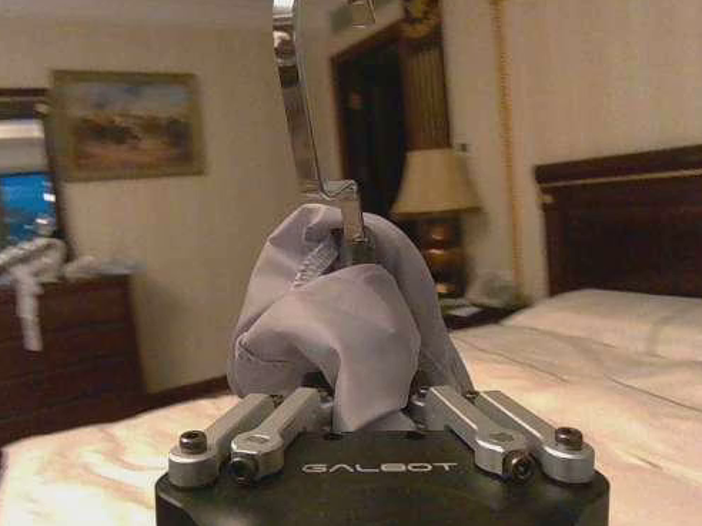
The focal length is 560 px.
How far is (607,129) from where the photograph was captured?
2221 mm

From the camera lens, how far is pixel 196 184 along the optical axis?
3507 mm

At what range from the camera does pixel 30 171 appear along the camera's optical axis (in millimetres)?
2979

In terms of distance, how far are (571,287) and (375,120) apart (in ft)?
6.324

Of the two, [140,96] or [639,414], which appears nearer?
[639,414]

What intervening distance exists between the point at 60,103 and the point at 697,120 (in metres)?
3.053

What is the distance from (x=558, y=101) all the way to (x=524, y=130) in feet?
0.702

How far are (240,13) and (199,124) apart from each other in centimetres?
79.8

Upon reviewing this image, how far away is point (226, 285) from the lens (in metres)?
3.646

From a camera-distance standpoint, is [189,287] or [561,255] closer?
[561,255]

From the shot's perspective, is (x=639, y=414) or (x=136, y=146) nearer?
(x=639, y=414)

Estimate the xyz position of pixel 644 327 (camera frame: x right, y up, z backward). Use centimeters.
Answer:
(91.0, -19.9, -177.1)

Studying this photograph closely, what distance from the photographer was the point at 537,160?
99.57 inches

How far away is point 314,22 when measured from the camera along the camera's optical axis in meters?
3.865

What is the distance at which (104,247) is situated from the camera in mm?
3241

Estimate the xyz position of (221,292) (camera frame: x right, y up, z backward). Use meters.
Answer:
(-0.841, -0.194, -3.637)

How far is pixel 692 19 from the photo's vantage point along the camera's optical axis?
190.2 cm
